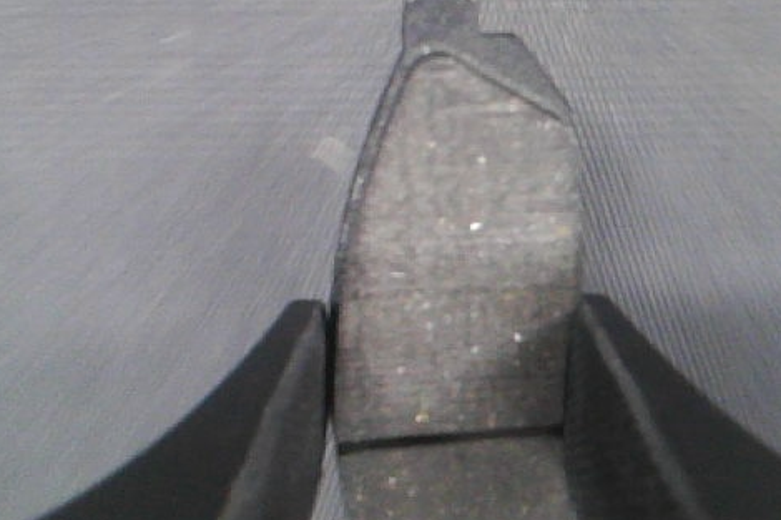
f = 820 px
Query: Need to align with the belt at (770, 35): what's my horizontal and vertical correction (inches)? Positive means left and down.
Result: -2.6, -1.3
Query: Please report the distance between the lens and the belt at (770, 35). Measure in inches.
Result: 6.6
